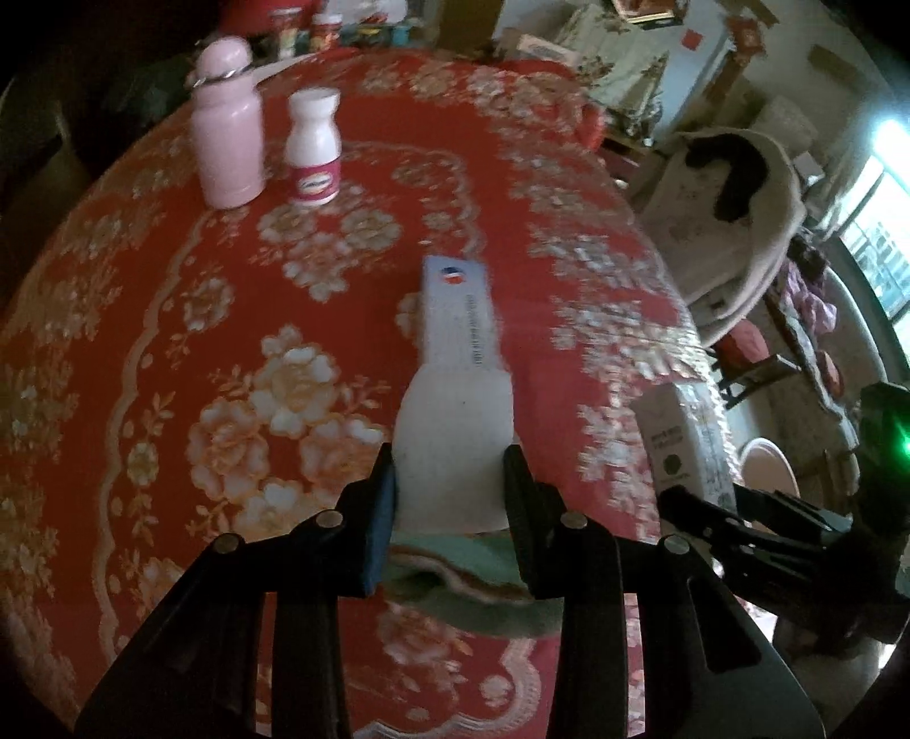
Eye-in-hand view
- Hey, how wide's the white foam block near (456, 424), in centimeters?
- Roughly 3.8 centimeters
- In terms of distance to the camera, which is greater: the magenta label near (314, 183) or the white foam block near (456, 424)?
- The magenta label
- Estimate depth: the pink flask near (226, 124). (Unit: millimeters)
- Roughly 189 millimeters
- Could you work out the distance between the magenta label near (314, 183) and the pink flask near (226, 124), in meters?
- Roughly 0.103 meters
